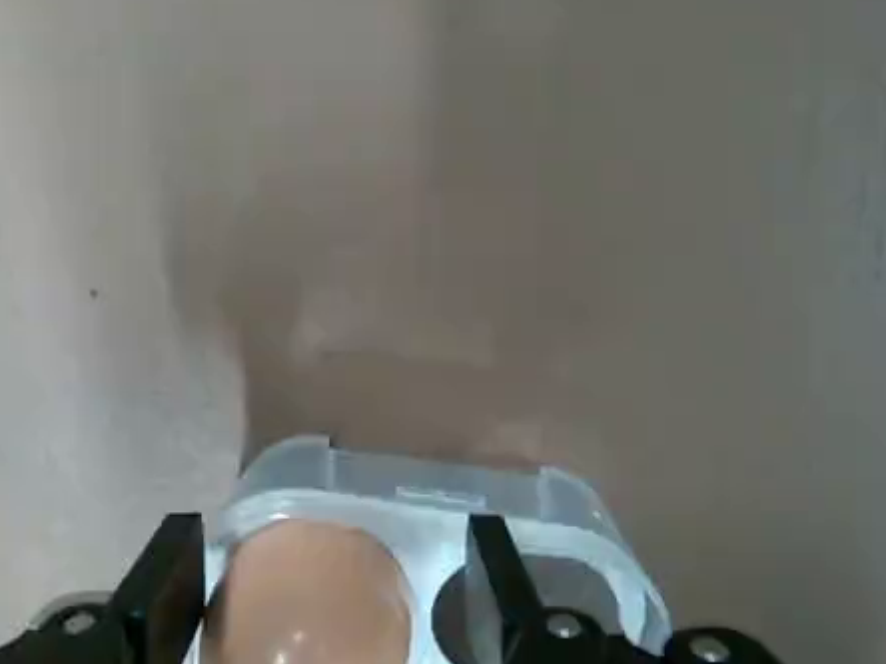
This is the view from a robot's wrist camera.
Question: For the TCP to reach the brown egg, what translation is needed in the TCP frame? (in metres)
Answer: left 0.004, down 0.003, back 0.021

